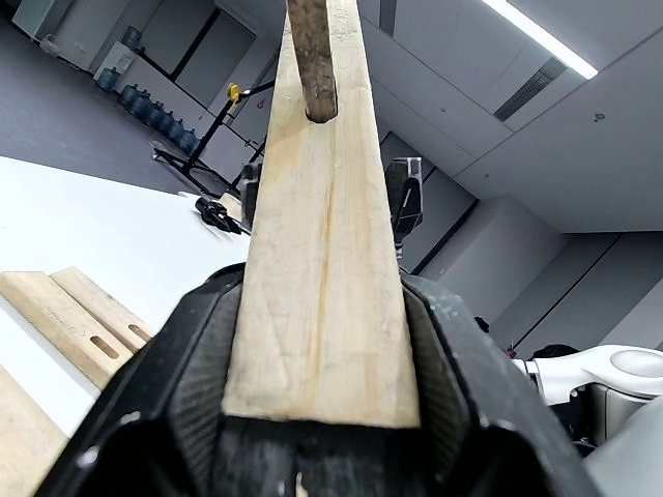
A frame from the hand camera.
**Question:** Could you figure out which of point (94, 290) and point (220, 232) is farther away? Reply in plain English.
**Answer:** Of point (94, 290) and point (220, 232), the more remote from the camera is point (220, 232).

